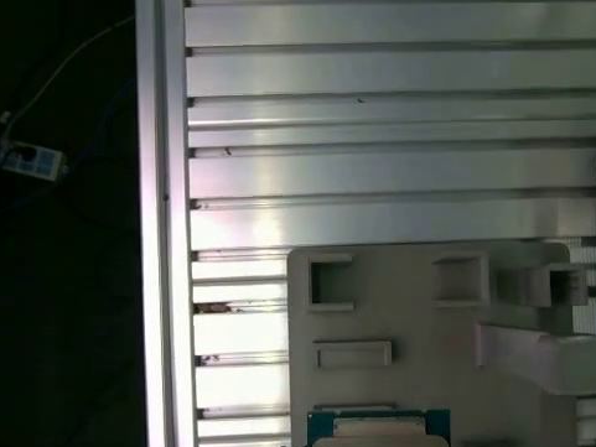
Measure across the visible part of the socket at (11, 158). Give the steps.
Real size ≈ 7.3 cm
Edge pixels: (9, 171), (16, 141)
Size in the image = √((16 − 9)² + (171 − 141)²) = 31 px
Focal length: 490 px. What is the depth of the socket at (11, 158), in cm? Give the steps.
Distance from the camera = focal length × real size ÷ size in the image = 490 × 7.3 ÷ 31 = 115.4 cm
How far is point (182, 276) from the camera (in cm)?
36.9
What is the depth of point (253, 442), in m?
0.37
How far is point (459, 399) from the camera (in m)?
0.37
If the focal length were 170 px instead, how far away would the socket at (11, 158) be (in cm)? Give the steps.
Distance from the camera = focal length × real size ÷ size in the image = 170 × 7.3 ÷ 31 = 40.0 cm
